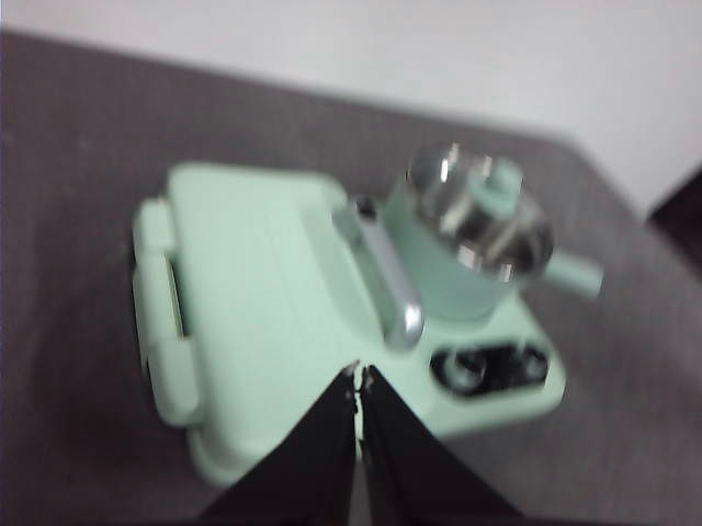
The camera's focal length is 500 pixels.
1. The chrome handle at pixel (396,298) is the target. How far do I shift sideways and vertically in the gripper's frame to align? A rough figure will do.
26 millimeters right, 81 millimeters down.
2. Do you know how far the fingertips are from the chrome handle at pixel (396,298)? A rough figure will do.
244 millimeters.
